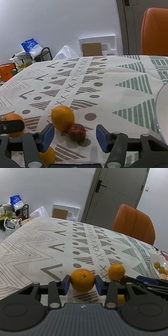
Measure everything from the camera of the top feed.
Edge to edge, the dark red fruit located at 77,132 spans twenty-four millimetres.
